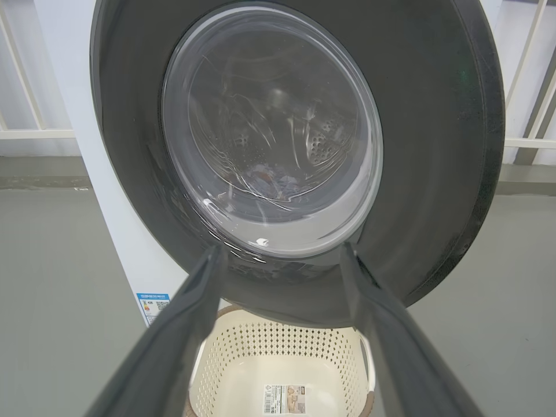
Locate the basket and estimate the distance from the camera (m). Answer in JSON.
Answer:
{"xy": [281, 354], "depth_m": 0.579}

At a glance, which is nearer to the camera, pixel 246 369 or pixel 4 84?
pixel 246 369

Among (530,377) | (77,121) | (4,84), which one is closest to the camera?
(77,121)

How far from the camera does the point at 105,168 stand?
1.377 feet

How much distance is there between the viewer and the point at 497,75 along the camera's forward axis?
17.3cm

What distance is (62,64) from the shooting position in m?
0.33

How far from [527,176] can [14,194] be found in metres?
2.19

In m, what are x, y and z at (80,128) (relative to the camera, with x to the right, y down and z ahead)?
(-0.267, -0.109, 0.384)

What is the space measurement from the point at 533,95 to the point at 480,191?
54.39 inches

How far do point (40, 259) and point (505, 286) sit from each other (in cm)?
130.8

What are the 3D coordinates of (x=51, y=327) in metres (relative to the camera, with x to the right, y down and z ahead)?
(-0.515, 0.271, 0.651)

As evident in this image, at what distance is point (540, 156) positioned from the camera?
121.2 centimetres

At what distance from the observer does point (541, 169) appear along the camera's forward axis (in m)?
1.21

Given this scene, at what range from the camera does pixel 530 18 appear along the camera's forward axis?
3.168 ft

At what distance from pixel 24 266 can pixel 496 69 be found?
1109mm

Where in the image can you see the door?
(431,145)

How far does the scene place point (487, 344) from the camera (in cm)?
57.7

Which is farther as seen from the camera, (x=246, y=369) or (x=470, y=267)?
(x=470, y=267)

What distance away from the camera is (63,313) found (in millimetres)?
685
